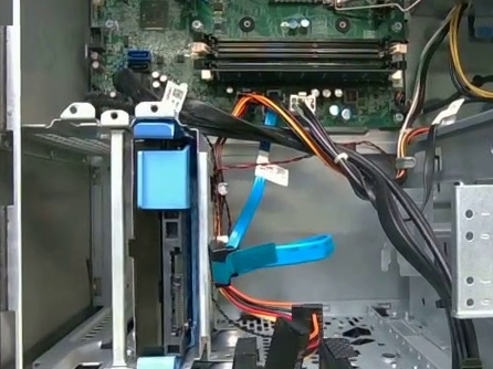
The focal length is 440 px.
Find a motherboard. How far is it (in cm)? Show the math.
Position in the image: (217, 7)
Opposite edges: (92, 24), (405, 24)
Apparent span = 405 − 92 = 313 px
True span ≈ 24.2 cm
Distance from the camera = focal length × true span ÷ apparent span = 440 × 24.2 ÷ 313 = 34.0 cm
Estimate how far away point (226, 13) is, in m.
0.339
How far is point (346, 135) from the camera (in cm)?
35.1
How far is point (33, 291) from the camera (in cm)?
23.6
